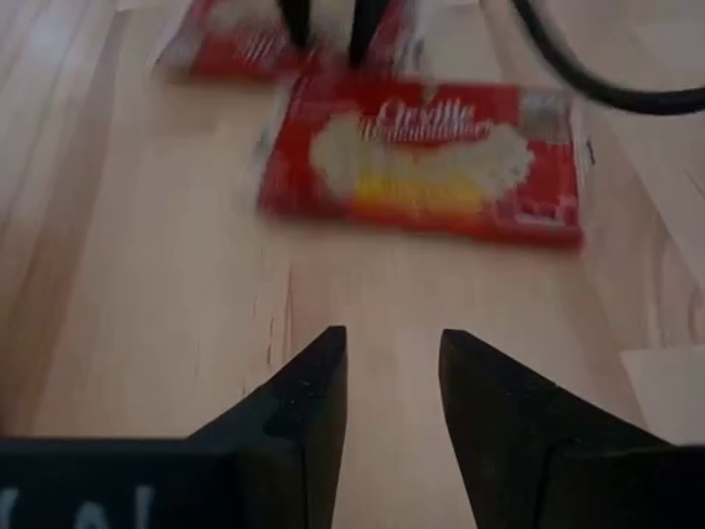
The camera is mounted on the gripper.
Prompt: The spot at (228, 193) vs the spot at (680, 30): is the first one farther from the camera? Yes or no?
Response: No.

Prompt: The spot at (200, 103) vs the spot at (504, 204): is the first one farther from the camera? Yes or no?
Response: Yes.

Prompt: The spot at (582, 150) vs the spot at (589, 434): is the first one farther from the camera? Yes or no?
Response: Yes.

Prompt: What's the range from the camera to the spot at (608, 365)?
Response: 19.7 centimeters.

